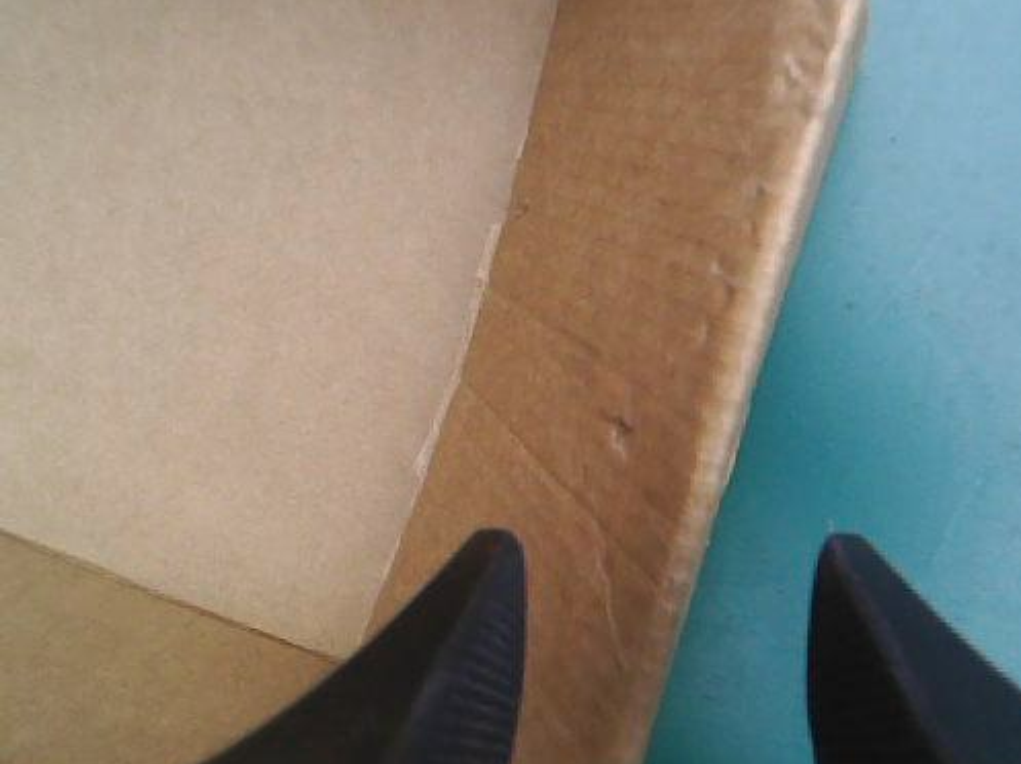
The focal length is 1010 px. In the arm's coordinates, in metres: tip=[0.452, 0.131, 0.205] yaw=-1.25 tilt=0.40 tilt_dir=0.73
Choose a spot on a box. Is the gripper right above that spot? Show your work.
Box: at (399, 231)
Where the gripper would land: (674, 591)
Offset right in the image ≈ -0.084 m
Offset up in the image ≈ 0.057 m
Image right, in the arm's axes = (cos(yaw), sin(yaw)) = (cos(-1.25), sin(-1.25)) = (0.315, -0.949)
Image up, in the arm's axes = (-sin(yaw), cos(yaw)) = (0.949, 0.315)
Move = offset right × image right + offset up × image up = -0.084 × (0.315, -0.949) + 0.057 × (0.949, 0.315) = (0.028, 0.098) m
Target = tip + move = (0.452, 0.131) + (0.028, 0.098) = (0.480, 0.229) m
Distance to move = √(0.028² + 0.098²) = 0.102 m
Lined up (within 0.02 m)? 0.102 ≥ 0.02, so no
